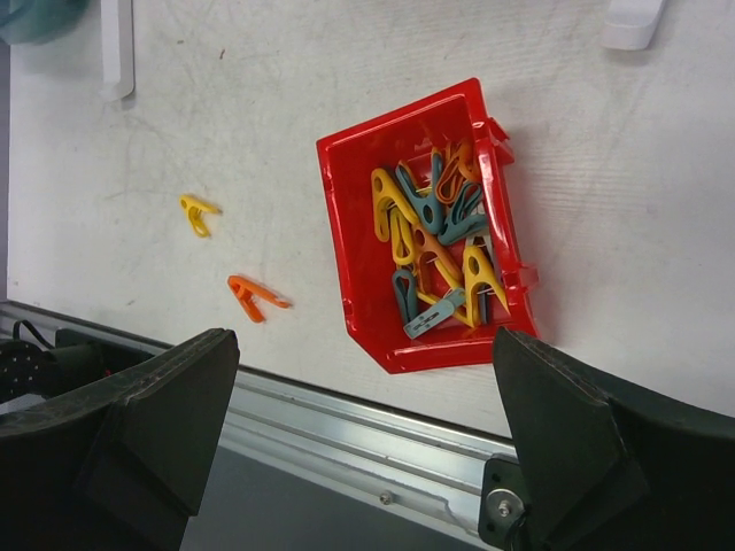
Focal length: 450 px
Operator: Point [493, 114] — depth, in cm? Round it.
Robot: 34 cm.
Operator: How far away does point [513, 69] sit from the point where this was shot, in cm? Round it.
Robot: 33 cm.
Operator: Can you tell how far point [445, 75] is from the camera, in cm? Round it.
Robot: 36 cm.
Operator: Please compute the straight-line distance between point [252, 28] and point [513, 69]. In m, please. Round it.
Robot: 0.27 m.
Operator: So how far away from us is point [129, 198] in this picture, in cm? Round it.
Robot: 56 cm.
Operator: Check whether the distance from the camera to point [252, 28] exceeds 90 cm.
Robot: No.
